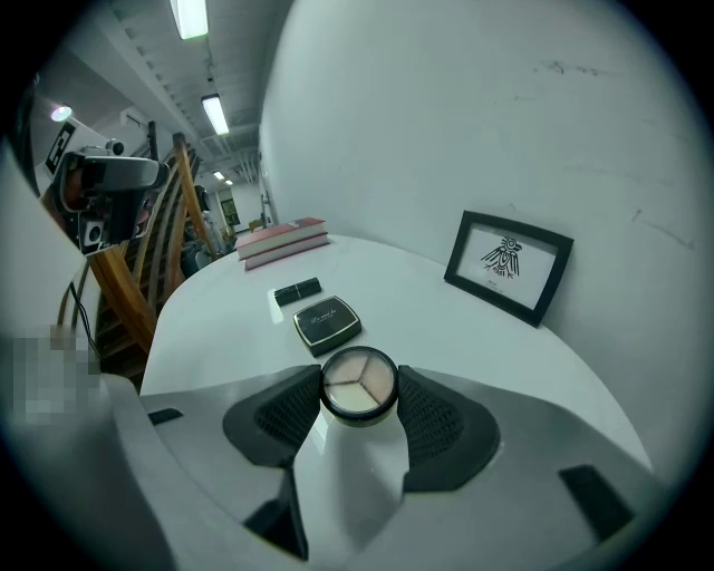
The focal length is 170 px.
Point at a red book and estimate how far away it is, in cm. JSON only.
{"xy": [269, 239], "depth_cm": 39.9}
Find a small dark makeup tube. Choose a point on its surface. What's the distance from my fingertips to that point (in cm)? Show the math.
Where the fingertips would meet: pixel (344, 363), depth: about 10.7 cm
Small dark makeup tube: pixel (310, 286), depth: about 26.4 cm
Ahead = object depth - fingertip depth = 26.4 - 10.7 = 15.7 cm
Right of the fingertips: about -6.4 cm
Down from the fingertips: about -5.0 cm
Distance = sqrt(ahead^2 + right^2 + down^2) = sqrt(15.7^2 + (-6.4)^2 + (-5.0)^2) = 17.7 cm
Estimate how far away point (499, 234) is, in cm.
18.1
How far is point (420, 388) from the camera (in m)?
0.078
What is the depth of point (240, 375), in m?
0.150
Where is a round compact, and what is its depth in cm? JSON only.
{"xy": [358, 387], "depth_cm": 9.7}
